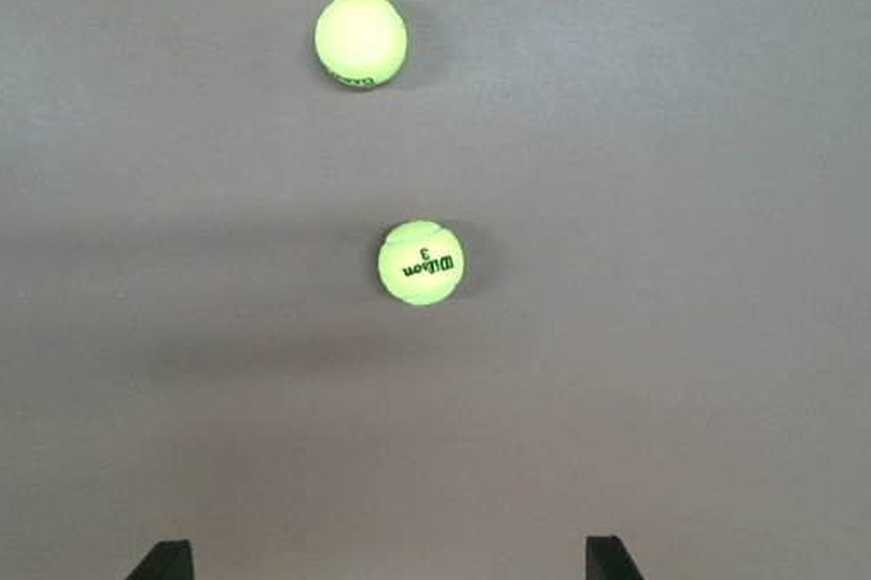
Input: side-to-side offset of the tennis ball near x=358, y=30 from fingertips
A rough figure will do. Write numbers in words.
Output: left: forty-one millimetres
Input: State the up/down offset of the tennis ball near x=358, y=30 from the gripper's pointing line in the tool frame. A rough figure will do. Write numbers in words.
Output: up: two hundred twenty-two millimetres
